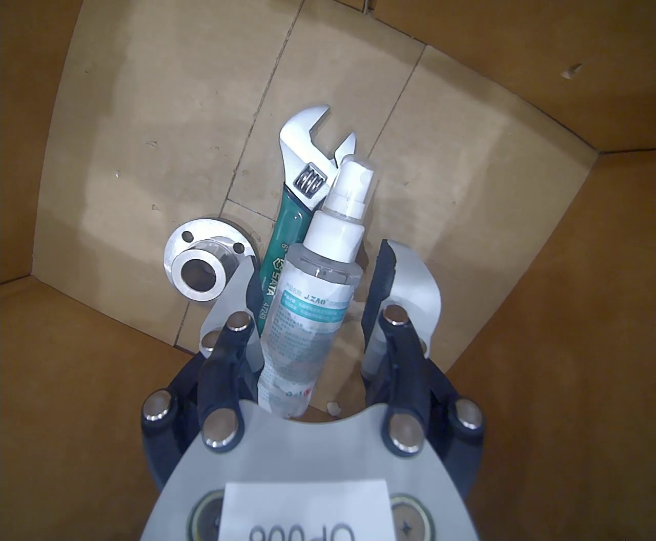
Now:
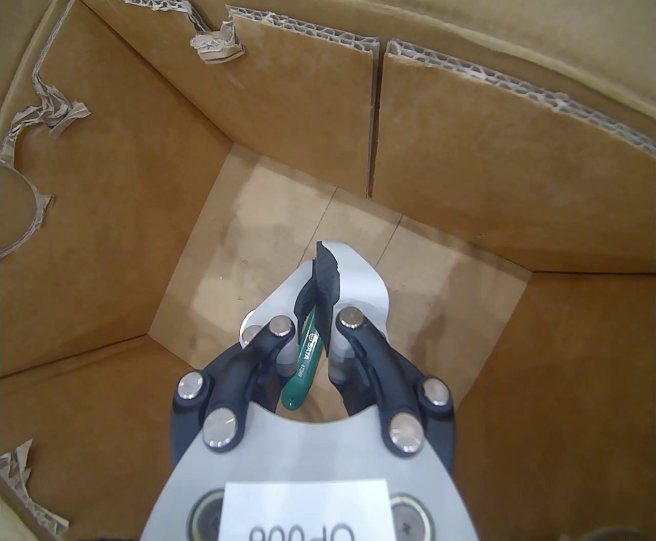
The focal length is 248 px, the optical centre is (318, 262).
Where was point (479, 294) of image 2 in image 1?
[527, 185]
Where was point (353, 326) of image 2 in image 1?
moved
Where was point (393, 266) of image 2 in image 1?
[404, 140]
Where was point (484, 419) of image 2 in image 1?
[529, 357]
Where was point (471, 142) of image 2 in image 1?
out of view
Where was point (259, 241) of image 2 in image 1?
[172, 103]
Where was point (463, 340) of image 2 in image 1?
[494, 252]
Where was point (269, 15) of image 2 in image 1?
out of view
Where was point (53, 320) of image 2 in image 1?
out of view
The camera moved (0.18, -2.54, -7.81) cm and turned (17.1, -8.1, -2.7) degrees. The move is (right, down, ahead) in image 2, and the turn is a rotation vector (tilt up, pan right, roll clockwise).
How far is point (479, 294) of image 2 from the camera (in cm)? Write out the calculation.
Same point in image 1: (527, 185)
Lens distortion: too large to triangulate
Depth by eye ≈ 19.2 cm
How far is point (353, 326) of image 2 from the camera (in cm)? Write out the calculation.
Same point in image 1: it moved, so can't triangulate
Depth by eye ≈ 8.3 cm
